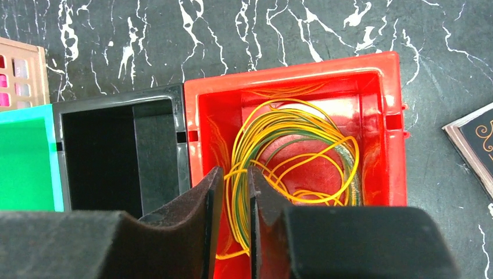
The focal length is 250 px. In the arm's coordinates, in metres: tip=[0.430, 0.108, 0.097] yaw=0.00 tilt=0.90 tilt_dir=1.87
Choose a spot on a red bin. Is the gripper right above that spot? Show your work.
Red bin: at (293, 69)
Where the gripper would land: (266, 160)
Offset right in the picture ≈ 0.035 m
Offset up in the picture ≈ 0.057 m
Picture right, in the arm's axes = (cos(yaw), sin(yaw)) = (cos(0.00), sin(0.00)) = (1.000, 0.000)
Picture up, in the arm's axes = (-sin(yaw), cos(yaw)) = (0.000, 1.000)
Move = offset right × picture right + offset up × picture up = 0.035 × (1.000, 0.000) + 0.057 × (0.000, 1.000) = (0.035, 0.057) m
New position = tip + move = (0.430, 0.108) + (0.035, 0.057) = (0.465, 0.165) m
Length of the move = √(0.035² + 0.057²) = 0.067 m
Lined up (within 0.02 m)? 0.067 ≥ 0.02, so no
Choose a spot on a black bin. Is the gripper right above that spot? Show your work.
Black bin: at (116, 96)
Where the gripper would land: (266, 160)
Offset right in the picture ≈ -0.089 m
Offset up in the picture ≈ 0.049 m
Picture right, in the arm's axes = (cos(yaw), sin(yaw)) = (cos(0.00), sin(0.00)) = (1.000, 0.000)
Picture up, in the arm's axes = (-sin(yaw), cos(yaw)) = (0.000, 1.000)
Move = offset right × picture right + offset up × picture up = -0.089 × (1.000, 0.000) + 0.049 × (0.000, 1.000) = (-0.089, 0.049) m
New position = tip + move = (0.430, 0.108) + (-0.089, 0.049) = (0.341, 0.157) m
Length of the move = √((-0.089)² + 0.049²) = 0.102 m
Lined up (within 0.02 m)? 0.102 ≥ 0.02, so no
